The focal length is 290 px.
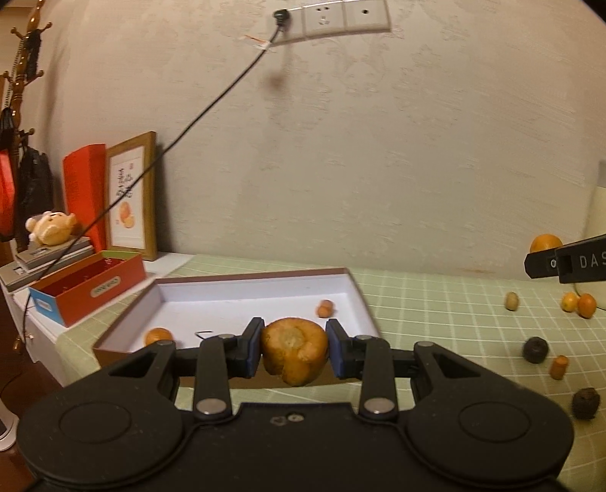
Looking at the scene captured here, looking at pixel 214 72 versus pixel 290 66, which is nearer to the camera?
pixel 290 66

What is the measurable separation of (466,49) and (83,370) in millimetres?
816

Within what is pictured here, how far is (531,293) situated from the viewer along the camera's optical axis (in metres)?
0.389

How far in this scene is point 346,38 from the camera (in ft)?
1.485

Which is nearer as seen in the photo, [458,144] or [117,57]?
[458,144]

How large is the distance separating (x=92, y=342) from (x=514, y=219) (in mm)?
757

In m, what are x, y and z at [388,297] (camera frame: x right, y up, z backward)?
(0.138, -0.082, -0.439)

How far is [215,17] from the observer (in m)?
0.516

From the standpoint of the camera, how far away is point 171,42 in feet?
1.883

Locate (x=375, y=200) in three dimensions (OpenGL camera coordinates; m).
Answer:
(0.140, 0.088, -0.536)

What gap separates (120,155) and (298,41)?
1.948ft

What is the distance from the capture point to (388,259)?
1.827 ft

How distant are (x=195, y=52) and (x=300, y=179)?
1.460 feet

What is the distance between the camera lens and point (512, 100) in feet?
1.231

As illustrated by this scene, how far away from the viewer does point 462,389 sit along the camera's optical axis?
0.060 meters

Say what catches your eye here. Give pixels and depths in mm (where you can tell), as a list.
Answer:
- lumpy orange-brown fruit (294, 355): 121 mm
- brown fruit (586, 403)
- black cable (189, 125)
- white-lined box (257, 276): 449 mm
- red carton (89, 292): 411 mm
- small brownish fruit (324, 308): 384 mm

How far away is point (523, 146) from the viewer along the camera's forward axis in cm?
39.4

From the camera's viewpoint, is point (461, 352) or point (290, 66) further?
point (290, 66)
